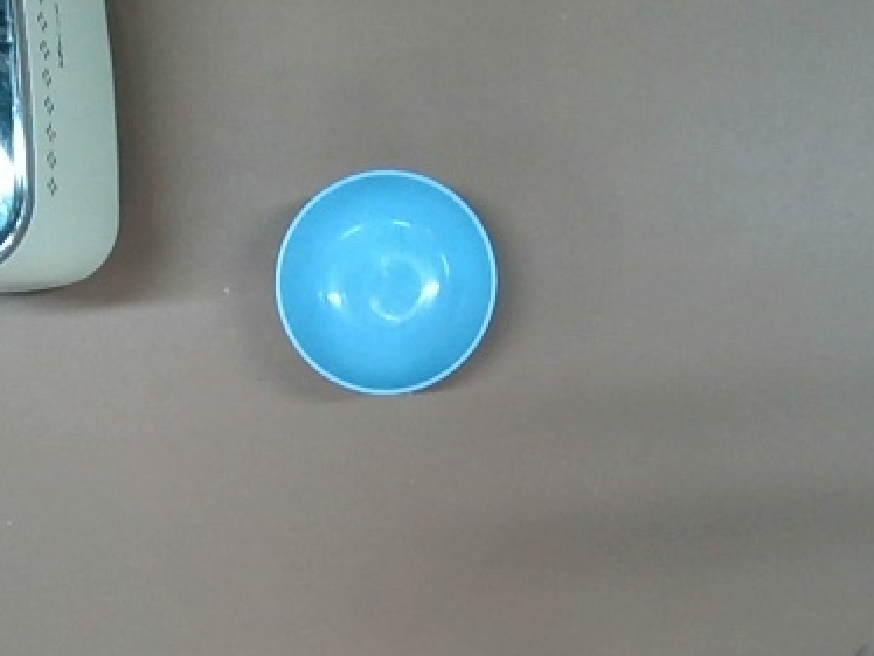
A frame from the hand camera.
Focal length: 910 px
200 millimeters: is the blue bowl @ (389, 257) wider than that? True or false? false
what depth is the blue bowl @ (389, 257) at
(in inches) The distance between the lens and the blue bowl @ (389, 257) is 23.1 inches.
